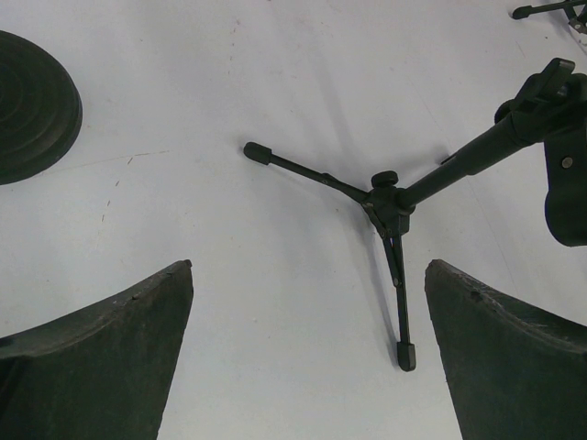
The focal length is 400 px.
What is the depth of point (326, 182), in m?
0.32
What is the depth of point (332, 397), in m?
0.28
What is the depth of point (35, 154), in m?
0.25
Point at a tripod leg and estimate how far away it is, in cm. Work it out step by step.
Position in the image: (257, 151)
Edges: (244, 147), (366, 198)
Size in the image = √((366 − 244)² + (198 − 147)²) = 132 px
Actual size ≈ 10.4 cm
Distance from the camera = focal length × actual size ÷ size in the image = 400 × 10.4 ÷ 132 = 31.5 cm
